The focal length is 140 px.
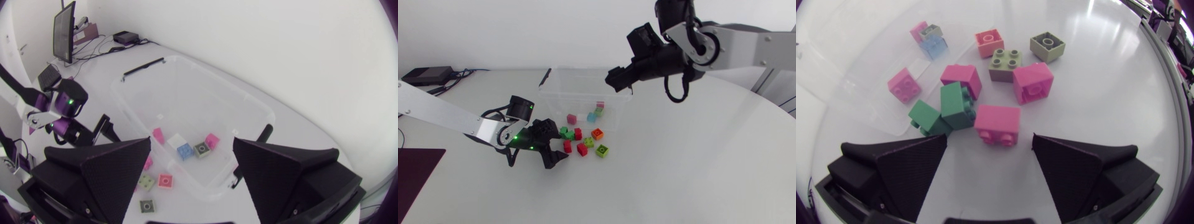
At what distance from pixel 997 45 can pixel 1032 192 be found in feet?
0.519

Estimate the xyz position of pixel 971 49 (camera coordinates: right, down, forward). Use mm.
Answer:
(-25, -73, 191)

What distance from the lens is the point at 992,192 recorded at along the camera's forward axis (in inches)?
3.87

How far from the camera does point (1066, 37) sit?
0.178 meters

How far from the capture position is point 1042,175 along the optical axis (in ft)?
0.324

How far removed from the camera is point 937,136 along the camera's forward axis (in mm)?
96

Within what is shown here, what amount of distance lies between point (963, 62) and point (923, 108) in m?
0.091

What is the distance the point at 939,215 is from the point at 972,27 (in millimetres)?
274

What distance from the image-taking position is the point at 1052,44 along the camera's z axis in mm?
143

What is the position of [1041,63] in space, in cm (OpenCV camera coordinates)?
(4.7, -3.4, 11.7)

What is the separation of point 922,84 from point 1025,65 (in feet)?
0.442

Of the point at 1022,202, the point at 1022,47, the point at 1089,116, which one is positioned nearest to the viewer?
the point at 1022,202

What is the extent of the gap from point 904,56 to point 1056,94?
0.850 ft

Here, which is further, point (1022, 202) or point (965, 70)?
point (965, 70)

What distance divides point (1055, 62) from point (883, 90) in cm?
26.0

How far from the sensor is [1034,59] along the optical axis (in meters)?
0.162

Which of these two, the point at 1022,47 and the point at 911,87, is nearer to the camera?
the point at 911,87

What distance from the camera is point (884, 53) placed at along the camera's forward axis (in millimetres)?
262

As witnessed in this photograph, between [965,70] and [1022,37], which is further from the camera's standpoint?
[1022,37]

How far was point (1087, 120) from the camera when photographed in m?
0.113

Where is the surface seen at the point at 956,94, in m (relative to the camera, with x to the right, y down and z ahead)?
(-0.027, -0.006, 0.115)

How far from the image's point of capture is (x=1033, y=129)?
0.120 metres

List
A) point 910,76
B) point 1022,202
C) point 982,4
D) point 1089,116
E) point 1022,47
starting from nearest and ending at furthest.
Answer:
point 1022,202 < point 1089,116 < point 910,76 < point 1022,47 < point 982,4
